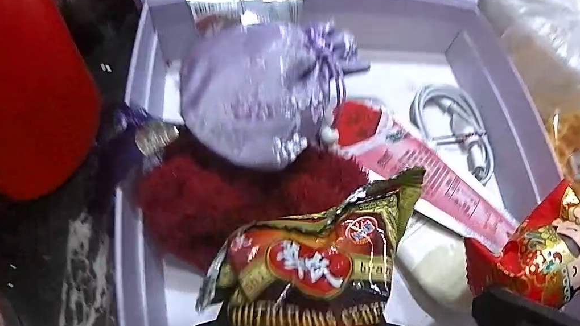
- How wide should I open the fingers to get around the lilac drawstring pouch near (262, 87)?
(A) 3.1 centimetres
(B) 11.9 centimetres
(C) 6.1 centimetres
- C
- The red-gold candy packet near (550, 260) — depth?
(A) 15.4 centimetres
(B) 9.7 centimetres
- B
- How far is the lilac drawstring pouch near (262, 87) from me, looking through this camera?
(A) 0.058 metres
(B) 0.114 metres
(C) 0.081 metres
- B
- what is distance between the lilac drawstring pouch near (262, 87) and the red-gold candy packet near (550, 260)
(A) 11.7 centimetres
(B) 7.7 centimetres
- A
